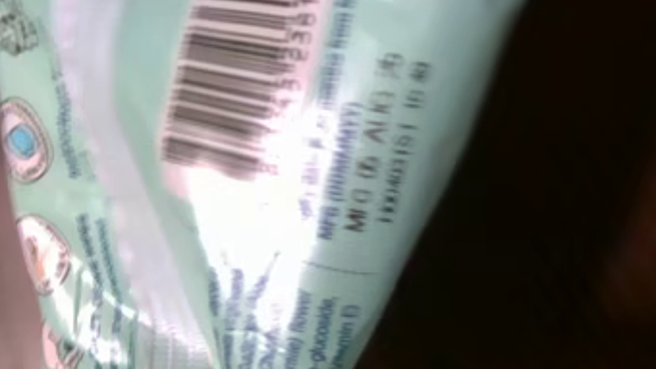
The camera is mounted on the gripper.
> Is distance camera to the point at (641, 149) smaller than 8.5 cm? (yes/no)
no
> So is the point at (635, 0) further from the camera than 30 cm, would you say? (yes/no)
no
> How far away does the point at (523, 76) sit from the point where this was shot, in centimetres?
approximately 14.4 cm
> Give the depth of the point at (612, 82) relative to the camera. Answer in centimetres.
approximately 14.1 cm
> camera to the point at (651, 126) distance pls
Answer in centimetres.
approximately 14.0 cm
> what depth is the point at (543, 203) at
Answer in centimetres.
approximately 14.4 cm
